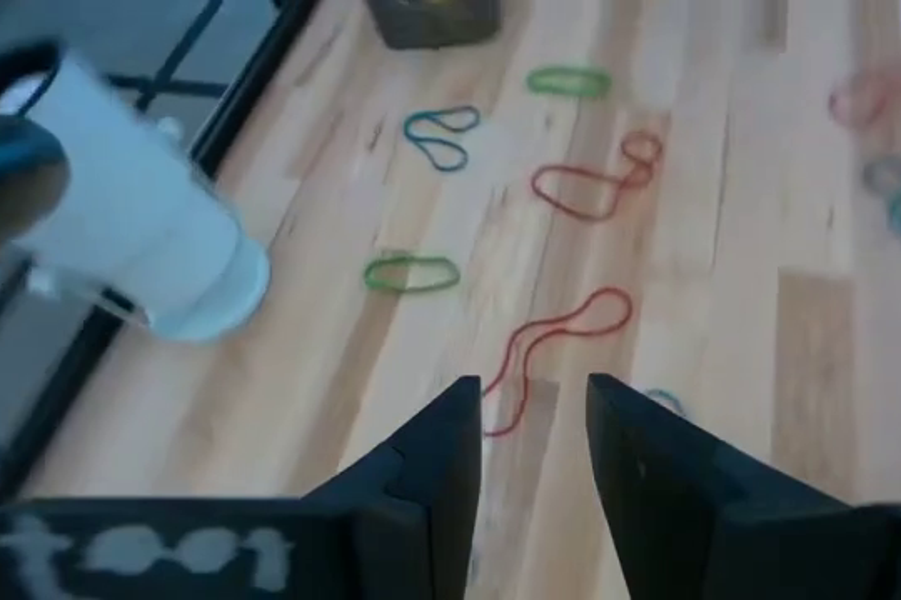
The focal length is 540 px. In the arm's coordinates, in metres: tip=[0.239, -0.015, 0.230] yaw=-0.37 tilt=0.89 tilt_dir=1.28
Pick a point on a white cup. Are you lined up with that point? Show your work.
White cup: pixel (139, 235)
Where the gripper would land, going straight down: (547, 549)
Error right in the picture: about -0.237 m
Error up in the picture: about 0.164 m
Picture right, in the arm's axes = (cos(yaw), sin(yaw)) = (cos(-0.37), sin(-0.37)) = (0.932, -0.362)
Picture up, in the arm's axes = (-sin(yaw), cos(yaw)) = (0.362, 0.932)
Move = error right * picture right + error up * picture up = -0.237 * (0.932, -0.362) + 0.164 * (0.362, 0.932) = (-0.162, 0.239) m
New position = tip + move = (0.239, -0.015) + (-0.162, 0.239) = (0.077, 0.224) m
Length of the move = sqrt((-0.162)^2 + 0.239^2) = 0.289 m
Lined up (within 0.02 m)? 0.289 >= 0.02, so no
